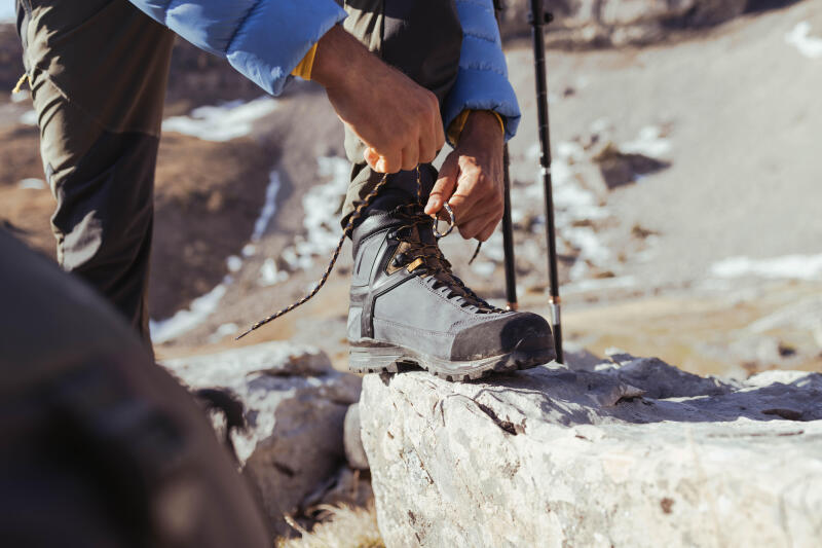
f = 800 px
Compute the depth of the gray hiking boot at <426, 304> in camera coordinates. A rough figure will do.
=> About 40 inches.
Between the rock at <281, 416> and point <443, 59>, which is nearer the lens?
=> Point <443, 59>.
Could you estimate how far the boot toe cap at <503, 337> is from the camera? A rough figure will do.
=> About 37 inches.
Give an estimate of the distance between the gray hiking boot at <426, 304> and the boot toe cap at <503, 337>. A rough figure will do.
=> About 5 inches.
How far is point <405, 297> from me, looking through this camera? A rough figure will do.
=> About 41 inches.
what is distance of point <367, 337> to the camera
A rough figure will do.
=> About 43 inches.
